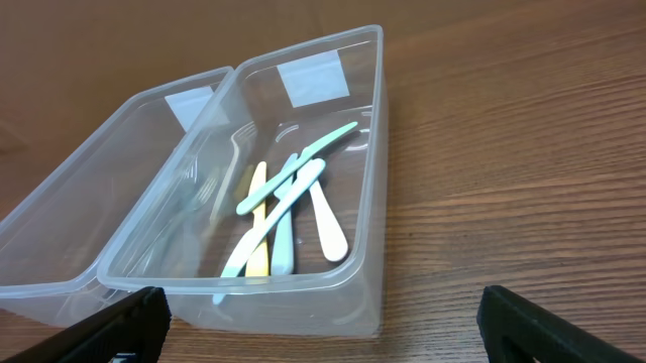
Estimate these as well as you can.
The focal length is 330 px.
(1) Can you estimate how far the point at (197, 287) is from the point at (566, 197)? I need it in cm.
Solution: 27.2 cm.
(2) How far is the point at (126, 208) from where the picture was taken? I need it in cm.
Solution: 45.7 cm.
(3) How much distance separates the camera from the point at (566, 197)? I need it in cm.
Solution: 25.1 cm.
